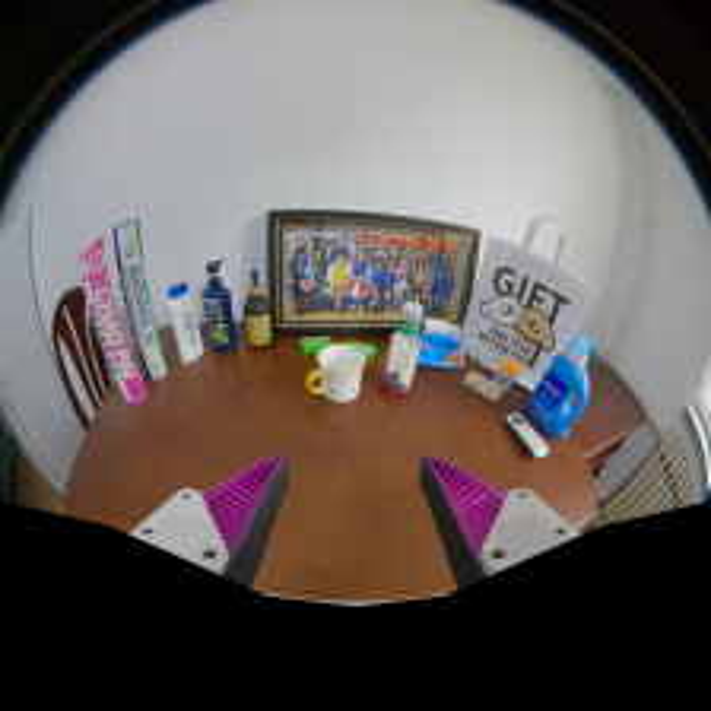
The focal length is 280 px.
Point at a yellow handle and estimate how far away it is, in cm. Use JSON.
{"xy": [312, 376], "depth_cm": 53.3}
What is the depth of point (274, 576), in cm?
27.5
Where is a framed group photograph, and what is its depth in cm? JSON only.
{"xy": [328, 271], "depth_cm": 71.5}
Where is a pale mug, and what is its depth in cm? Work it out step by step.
Position in the image: (338, 388)
Edges: (327, 398), (348, 348)
Span in the image = sqrt((348 - 327)**2 + (398 - 348)**2) = 54 px
Actual span ~ 11.4 cm
Depth = focal length * actual span / span in the image = 280 * 11.4 / 54 = 59.1 cm
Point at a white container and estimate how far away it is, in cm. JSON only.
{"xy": [182, 306], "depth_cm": 54.9}
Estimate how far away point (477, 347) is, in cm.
74.2
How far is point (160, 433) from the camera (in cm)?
43.4
